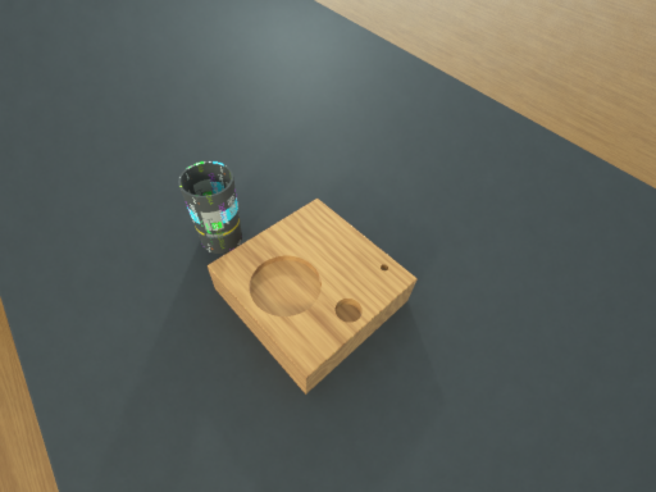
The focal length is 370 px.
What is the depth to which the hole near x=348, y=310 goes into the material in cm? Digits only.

0.8

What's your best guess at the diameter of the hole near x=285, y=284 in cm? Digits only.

5.0

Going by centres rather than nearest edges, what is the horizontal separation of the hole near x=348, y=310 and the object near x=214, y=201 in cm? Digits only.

13.3

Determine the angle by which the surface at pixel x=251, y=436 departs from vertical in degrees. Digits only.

90

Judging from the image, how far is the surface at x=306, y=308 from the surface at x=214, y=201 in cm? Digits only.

9.9

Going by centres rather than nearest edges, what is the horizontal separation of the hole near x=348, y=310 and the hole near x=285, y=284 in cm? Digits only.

4.7

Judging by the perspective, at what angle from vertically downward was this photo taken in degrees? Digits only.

38

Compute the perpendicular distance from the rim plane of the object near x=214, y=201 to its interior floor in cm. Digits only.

6.1

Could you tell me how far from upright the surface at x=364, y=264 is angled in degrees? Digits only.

90

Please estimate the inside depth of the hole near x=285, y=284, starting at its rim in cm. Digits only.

0.6

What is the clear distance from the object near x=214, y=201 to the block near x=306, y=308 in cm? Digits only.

2.2

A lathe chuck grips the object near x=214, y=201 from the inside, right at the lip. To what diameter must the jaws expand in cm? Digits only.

3.5

